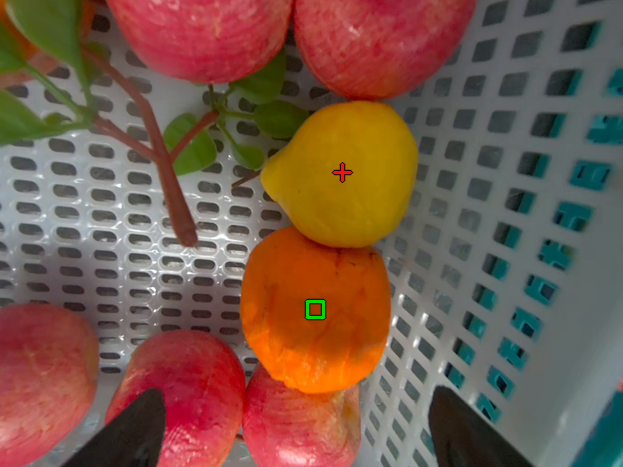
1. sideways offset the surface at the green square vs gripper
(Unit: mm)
right 8
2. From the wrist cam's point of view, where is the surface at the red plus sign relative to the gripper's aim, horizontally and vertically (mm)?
right 17; up 58
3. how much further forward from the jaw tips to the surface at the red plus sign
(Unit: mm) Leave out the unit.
38
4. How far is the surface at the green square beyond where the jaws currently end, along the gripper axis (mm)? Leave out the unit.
22
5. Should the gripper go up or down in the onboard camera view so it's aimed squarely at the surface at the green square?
up
